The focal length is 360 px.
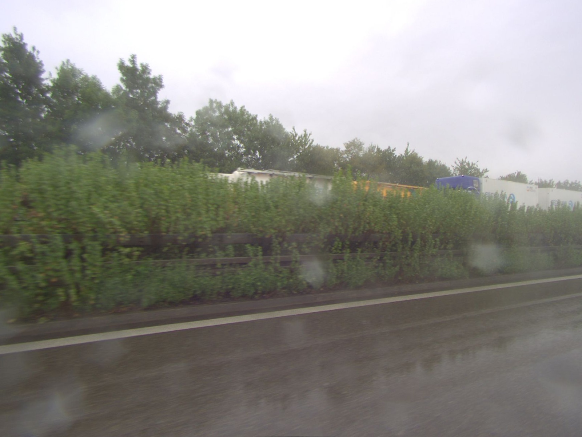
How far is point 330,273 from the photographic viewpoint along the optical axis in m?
7.36

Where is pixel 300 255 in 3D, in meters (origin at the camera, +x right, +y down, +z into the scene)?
(0.19, 0.72, 7.40)

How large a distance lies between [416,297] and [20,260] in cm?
766

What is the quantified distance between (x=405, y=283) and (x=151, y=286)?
550 centimetres

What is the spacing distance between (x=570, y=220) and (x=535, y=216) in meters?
2.10

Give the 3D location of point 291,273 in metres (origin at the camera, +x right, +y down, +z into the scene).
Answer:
(0.02, 1.03, 7.02)

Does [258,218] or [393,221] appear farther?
[393,221]

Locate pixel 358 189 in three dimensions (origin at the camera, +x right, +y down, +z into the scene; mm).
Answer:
(1561, -647, 8262)

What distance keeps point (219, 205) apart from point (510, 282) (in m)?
7.41

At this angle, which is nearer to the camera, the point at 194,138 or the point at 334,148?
the point at 194,138

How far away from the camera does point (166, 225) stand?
5920mm

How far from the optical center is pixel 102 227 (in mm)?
5619

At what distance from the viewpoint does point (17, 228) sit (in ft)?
16.7

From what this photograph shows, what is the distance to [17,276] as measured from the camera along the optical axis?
4.87 m

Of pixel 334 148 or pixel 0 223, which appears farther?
pixel 334 148

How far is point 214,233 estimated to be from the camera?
6560 mm

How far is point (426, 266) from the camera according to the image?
8.96 m

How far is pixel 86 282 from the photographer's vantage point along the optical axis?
17.3 ft

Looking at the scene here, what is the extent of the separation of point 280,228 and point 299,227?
0.64 m

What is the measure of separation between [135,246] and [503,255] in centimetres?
992

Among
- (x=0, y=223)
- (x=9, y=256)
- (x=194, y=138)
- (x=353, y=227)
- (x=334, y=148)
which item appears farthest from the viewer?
(x=334, y=148)

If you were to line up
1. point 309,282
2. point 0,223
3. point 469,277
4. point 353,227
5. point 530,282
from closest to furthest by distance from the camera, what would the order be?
point 0,223 → point 309,282 → point 353,227 → point 469,277 → point 530,282

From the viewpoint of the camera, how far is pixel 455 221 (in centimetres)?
916
